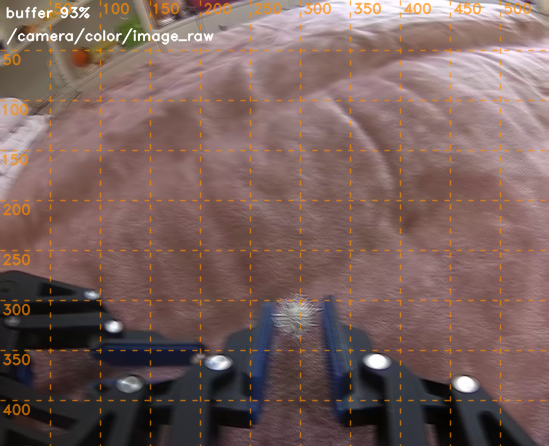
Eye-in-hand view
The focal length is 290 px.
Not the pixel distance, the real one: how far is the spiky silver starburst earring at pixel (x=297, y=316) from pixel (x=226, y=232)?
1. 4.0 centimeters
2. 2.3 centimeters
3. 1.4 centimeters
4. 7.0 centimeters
4. 7.0 centimeters
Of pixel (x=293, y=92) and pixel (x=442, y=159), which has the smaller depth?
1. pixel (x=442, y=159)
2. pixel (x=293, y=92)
1. pixel (x=442, y=159)
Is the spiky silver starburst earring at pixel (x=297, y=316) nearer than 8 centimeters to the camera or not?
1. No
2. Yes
1. No
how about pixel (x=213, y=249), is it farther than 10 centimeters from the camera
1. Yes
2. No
1. Yes
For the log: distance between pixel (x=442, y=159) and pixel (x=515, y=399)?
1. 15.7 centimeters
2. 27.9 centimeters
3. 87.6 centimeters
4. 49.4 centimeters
1. 15.7 centimeters
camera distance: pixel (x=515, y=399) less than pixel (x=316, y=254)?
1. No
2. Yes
2. Yes
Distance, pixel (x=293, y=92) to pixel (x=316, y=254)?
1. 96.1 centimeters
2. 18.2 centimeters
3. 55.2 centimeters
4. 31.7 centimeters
2. 18.2 centimeters
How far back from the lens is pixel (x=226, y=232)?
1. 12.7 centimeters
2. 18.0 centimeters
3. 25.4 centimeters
2. 18.0 centimeters
